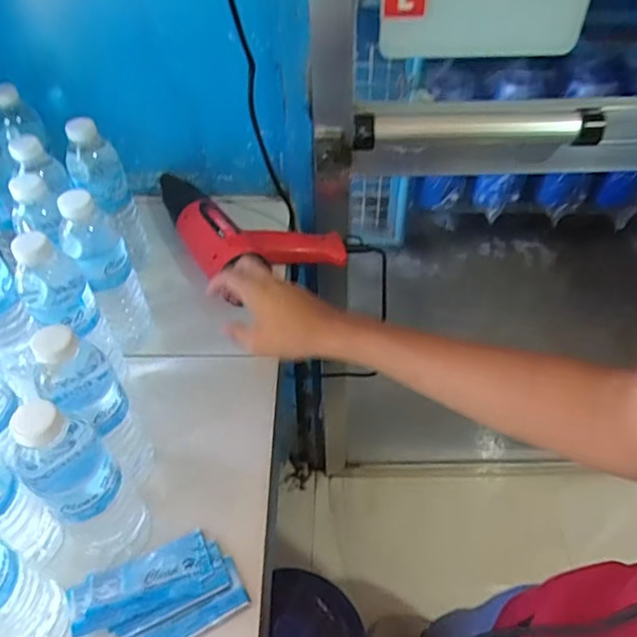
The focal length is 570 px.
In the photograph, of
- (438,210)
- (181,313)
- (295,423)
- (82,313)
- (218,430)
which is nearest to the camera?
(82,313)

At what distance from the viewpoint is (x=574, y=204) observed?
6.183ft

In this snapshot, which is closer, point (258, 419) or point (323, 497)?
point (258, 419)

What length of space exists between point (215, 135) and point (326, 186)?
0.174 metres

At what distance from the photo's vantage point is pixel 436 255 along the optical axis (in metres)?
2.145

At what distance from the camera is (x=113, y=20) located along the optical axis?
678 mm

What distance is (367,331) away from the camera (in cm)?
47.9

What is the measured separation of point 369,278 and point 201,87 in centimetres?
127.0

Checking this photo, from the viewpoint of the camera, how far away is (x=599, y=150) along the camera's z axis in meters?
0.721

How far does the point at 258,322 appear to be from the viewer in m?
0.516

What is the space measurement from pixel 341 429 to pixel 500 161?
31.46 inches

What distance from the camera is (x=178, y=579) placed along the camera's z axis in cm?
49.8

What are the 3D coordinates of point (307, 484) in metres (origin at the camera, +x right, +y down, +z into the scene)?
(-0.029, 0.426, 1.466)

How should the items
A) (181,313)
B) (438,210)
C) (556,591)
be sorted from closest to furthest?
(556,591)
(181,313)
(438,210)

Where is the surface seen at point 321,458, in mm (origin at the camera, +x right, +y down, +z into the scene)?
(9, 348, 1421)

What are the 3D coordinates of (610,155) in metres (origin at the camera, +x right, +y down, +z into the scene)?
(0.376, -0.209, 0.735)

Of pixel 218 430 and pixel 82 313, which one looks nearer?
pixel 82 313

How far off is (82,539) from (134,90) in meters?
0.560

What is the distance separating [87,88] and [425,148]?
17.79 inches

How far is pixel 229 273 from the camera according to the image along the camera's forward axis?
1.795ft

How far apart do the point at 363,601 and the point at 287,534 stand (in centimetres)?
22.5

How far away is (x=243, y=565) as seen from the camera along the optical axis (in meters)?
0.515

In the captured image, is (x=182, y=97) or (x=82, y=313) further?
(x=182, y=97)
